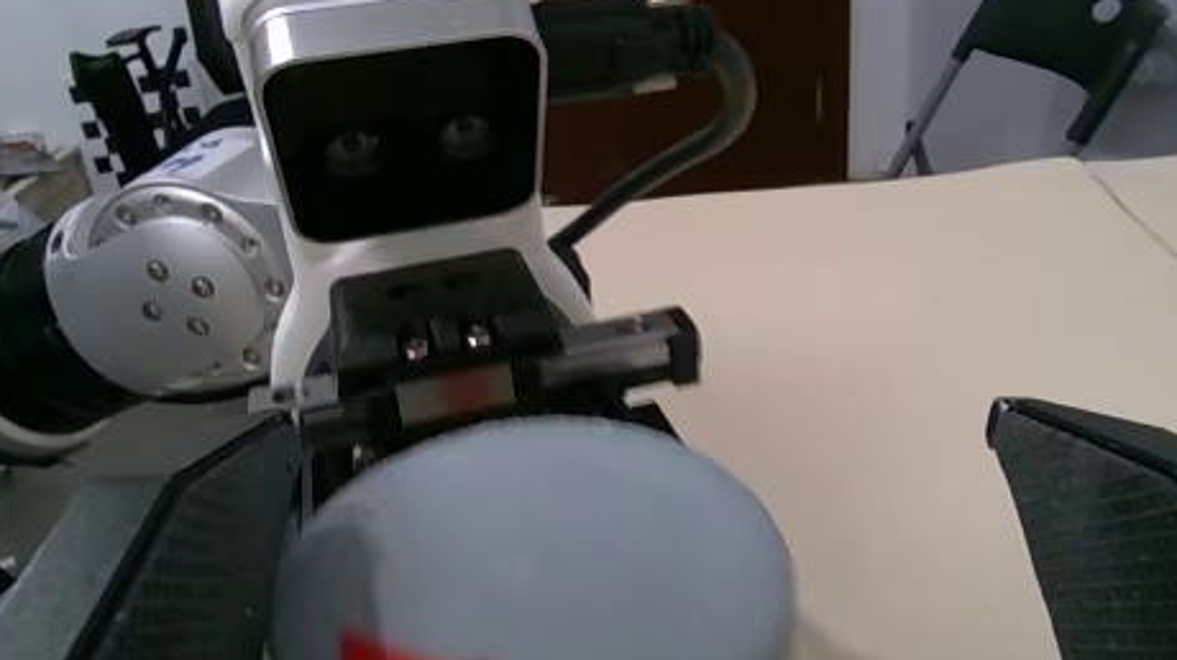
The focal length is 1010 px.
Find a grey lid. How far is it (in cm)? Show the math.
Location: (587, 558)
Edge pixels: (275, 624), (791, 624)
Apparent size = 791 - 275 = 516 px
True size ≈ 4.6 cm
Depth = focal length * true size / apparent size = 1010 * 4.6 / 516 = 9.0 cm
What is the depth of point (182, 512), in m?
0.072
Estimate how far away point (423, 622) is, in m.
0.086
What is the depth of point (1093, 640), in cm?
8.4
